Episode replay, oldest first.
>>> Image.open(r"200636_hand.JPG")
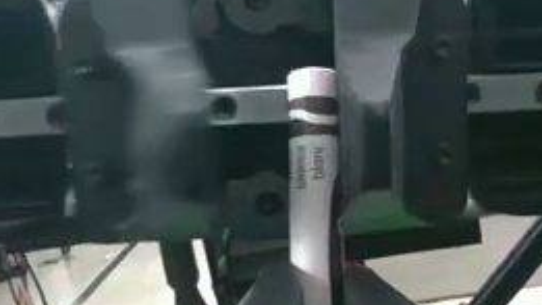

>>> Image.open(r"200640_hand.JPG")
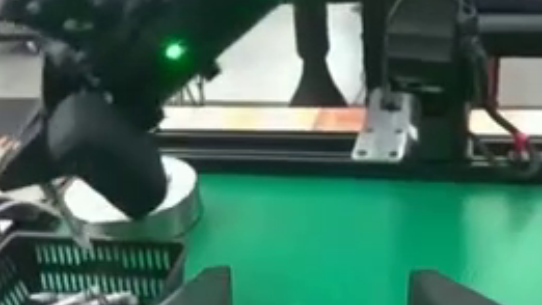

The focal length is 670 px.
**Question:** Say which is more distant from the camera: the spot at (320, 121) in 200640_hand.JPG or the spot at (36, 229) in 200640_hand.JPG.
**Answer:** The spot at (320, 121) in 200640_hand.JPG

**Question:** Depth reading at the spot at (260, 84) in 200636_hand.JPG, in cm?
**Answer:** 17.2 centimetres

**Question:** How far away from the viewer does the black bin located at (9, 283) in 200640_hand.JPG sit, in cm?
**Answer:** 52.1 centimetres

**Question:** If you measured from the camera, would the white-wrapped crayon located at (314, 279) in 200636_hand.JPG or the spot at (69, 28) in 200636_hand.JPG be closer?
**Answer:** The white-wrapped crayon located at (314, 279) in 200636_hand.JPG

